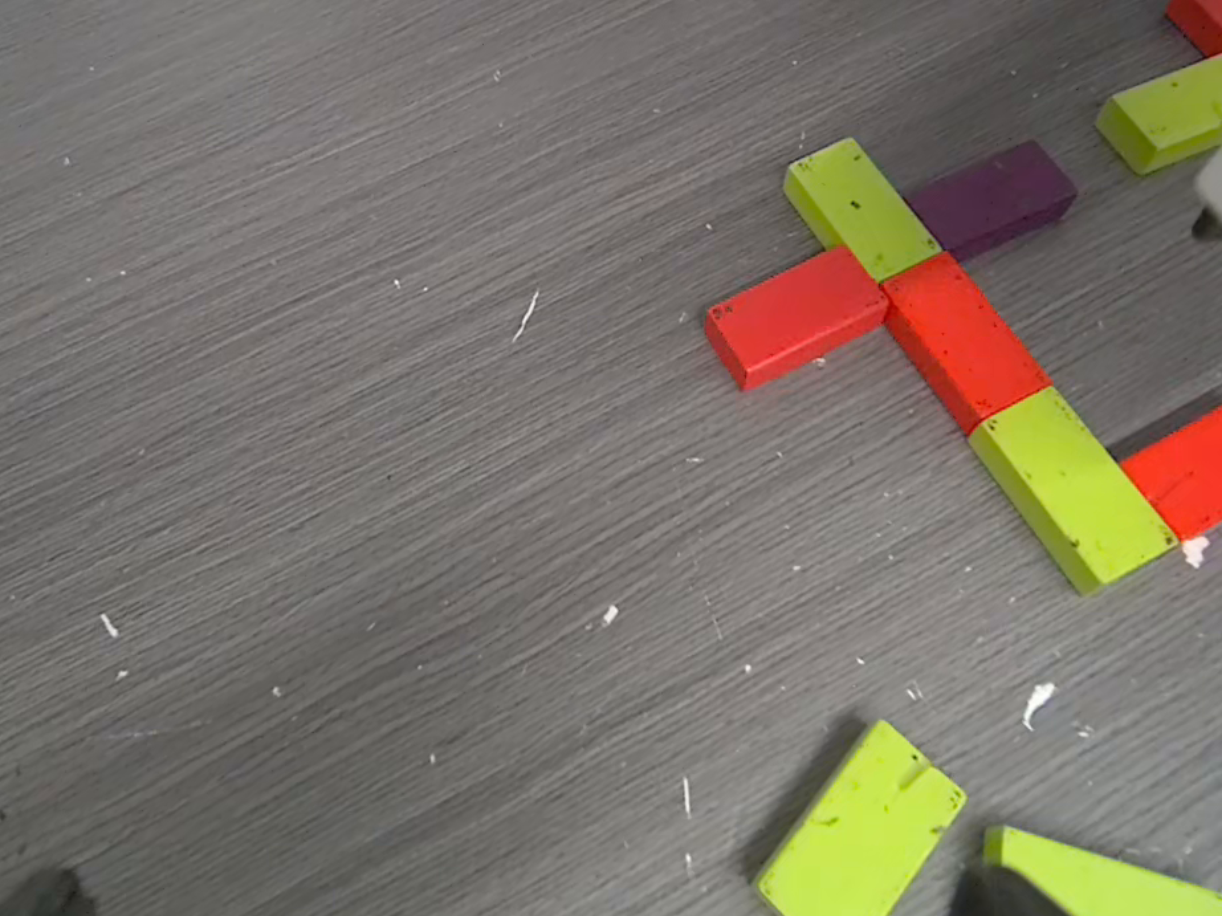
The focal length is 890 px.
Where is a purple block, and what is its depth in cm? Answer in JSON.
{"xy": [998, 196], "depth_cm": 33.7}
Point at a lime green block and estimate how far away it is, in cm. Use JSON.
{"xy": [866, 837], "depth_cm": 25.1}
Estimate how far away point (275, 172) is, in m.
0.402
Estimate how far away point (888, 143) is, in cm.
37.0
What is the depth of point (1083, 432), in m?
0.293
